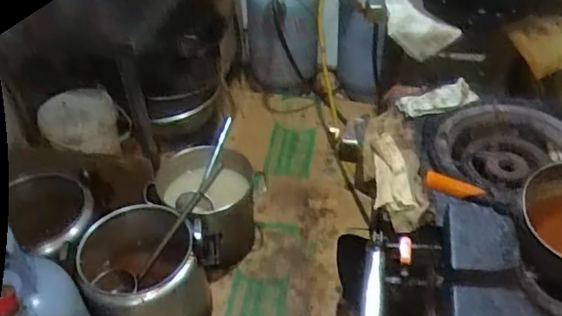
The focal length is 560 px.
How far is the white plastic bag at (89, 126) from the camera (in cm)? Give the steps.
Edges: (37, 123), (132, 123)
Physical span ≈ 31.3 cm
Apparent span = 132 - 37 = 95 px
Distance = focal length · physical span / apparent span = 560 · 31.3 / 95 = 184.5 cm
